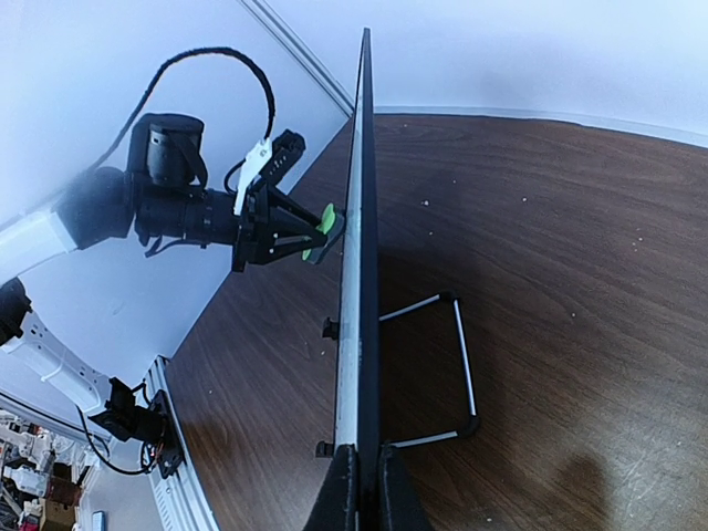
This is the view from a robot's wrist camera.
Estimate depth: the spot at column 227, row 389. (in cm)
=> Approx. 54.5 centimetres
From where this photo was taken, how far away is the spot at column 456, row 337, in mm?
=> Approx. 367 millimetres
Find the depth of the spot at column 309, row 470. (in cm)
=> Approx. 37.9 centimetres
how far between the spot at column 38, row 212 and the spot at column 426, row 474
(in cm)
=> Approx. 46.9 centimetres
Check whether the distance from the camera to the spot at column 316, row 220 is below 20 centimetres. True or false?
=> False
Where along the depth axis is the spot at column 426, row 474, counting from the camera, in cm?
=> Approx. 30.4 centimetres
